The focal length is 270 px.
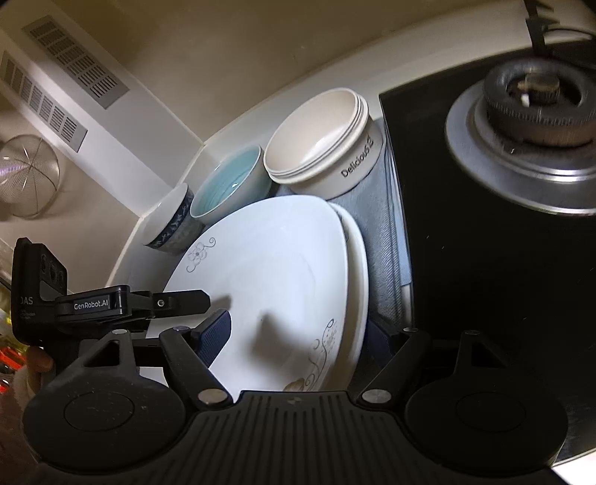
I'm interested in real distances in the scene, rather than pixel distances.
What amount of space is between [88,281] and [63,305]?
35.1 centimetres

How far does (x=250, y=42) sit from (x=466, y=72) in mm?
339

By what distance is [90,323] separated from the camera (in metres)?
0.16

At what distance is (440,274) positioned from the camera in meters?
0.16

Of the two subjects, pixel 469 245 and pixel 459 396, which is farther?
pixel 469 245

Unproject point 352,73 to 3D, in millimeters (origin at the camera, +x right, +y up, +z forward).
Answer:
(93, 288, 385)

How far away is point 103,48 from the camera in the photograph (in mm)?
356

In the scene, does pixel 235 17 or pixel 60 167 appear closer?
pixel 235 17

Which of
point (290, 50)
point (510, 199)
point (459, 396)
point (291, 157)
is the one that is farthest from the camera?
point (290, 50)

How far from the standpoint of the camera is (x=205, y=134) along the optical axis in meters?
0.54

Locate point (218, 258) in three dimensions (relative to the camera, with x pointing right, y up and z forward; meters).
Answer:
(-0.079, -0.009, 0.279)

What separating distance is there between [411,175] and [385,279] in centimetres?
9.9

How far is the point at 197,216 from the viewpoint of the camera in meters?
0.32

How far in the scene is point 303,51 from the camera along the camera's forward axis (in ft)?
1.24

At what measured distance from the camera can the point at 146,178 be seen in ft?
1.51

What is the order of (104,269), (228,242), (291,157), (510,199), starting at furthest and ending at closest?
(104,269), (291,157), (228,242), (510,199)

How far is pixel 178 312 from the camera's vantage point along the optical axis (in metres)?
0.20

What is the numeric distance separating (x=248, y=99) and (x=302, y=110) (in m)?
0.23

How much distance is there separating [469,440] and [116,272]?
58.5cm

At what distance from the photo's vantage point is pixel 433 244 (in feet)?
0.57

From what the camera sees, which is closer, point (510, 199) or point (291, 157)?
point (510, 199)

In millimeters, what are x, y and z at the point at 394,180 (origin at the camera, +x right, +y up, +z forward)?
(86, 60, 227)

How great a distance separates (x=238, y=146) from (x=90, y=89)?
33.6 centimetres
